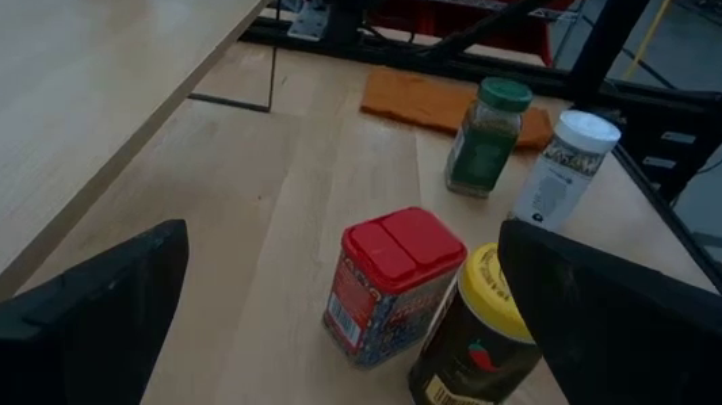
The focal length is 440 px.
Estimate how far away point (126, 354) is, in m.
0.078
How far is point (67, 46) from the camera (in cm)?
25.1
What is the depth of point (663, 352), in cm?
6.4
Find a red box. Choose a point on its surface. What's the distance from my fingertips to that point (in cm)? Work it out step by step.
Where the fingertips would meet: at (347, 242), depth ≈ 11.0 cm
Red box: at (392, 283), depth ≈ 22.6 cm
Forward = object depth - fingertip depth = 22.6 - 11.0 = 11.6 cm
Right of the fingertips ≈ 3.4 cm
Down from the fingertips ≈ 4.2 cm
Distance = sqrt(forward^2 + right^2 + down^2) = sqrt(11.6^2 + 3.4^2 + 4.2^2) = 12.8 cm
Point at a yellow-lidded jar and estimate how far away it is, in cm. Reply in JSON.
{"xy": [474, 337], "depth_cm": 20.1}
